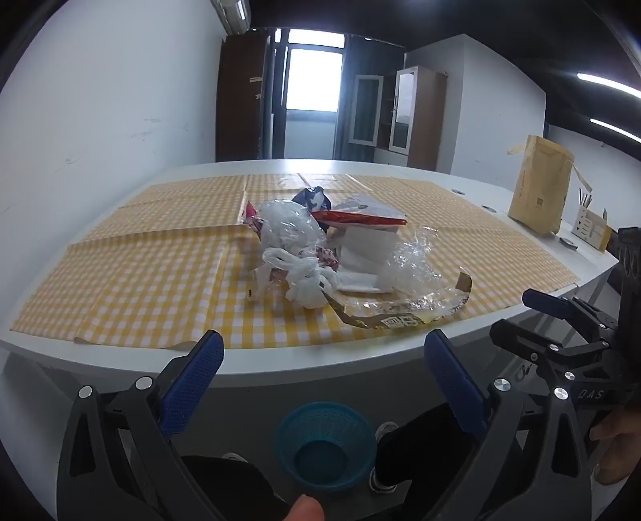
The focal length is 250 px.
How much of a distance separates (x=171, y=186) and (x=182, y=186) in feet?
0.142

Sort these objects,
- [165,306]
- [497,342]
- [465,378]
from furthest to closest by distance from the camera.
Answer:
[165,306] > [497,342] > [465,378]

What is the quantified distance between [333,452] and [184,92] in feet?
6.554

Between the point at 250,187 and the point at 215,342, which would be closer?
the point at 215,342

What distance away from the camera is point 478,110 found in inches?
74.12

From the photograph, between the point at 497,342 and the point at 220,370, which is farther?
the point at 220,370

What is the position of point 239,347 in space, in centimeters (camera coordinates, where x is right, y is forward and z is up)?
(-7.7, 21.0, -7.5)

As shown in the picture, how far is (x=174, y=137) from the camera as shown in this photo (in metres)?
1.087

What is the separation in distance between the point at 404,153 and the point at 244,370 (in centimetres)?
278.8

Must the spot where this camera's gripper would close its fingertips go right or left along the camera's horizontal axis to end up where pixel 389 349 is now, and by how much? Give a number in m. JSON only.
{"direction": "right", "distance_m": 0.063}

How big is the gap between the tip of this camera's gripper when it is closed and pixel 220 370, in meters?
0.118

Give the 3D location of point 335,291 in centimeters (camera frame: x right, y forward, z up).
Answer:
(1.3, 27.8, -2.8)

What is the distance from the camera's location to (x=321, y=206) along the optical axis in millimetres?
383

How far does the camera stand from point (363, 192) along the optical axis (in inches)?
27.73

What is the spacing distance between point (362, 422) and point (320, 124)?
3.706 metres

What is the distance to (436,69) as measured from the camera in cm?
200.2

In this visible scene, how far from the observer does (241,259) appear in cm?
33.9

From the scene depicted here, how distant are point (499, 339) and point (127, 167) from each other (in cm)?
110.7

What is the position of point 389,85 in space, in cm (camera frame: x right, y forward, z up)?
(84.5, 247.8, 233.1)

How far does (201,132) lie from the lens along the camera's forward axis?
5.201 ft

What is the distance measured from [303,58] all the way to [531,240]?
364.3cm

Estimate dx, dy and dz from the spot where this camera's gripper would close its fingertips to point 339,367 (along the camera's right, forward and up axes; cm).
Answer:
(1.4, 7.8, -5.5)

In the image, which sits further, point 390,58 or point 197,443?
point 390,58

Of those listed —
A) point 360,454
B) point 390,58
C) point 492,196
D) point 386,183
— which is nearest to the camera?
point 360,454

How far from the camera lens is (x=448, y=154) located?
7.350 feet

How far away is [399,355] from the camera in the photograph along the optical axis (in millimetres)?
223

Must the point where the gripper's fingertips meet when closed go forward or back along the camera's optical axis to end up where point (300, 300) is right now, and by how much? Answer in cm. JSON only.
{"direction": "forward", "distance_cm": 11.7}
